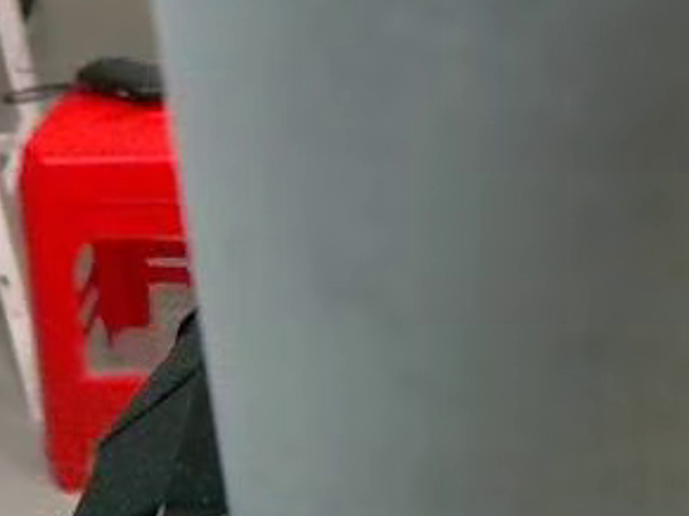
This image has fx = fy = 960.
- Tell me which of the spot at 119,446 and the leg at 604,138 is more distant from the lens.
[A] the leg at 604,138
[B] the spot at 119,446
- [B]
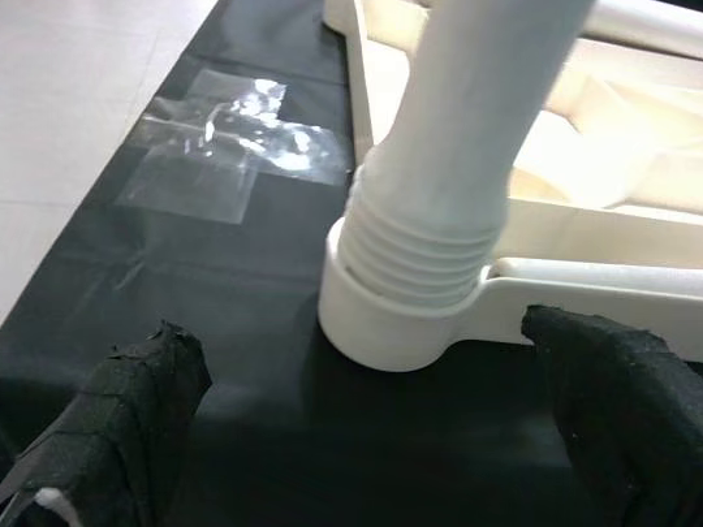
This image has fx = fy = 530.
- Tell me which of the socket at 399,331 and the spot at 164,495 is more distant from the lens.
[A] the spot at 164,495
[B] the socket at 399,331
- [B]
